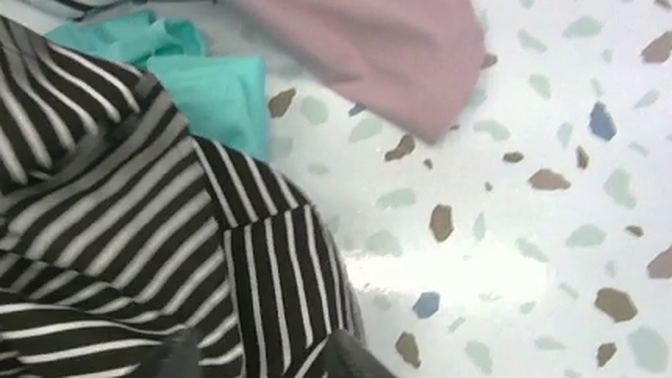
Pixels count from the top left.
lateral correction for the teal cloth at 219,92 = left
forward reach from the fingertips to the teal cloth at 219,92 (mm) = 184
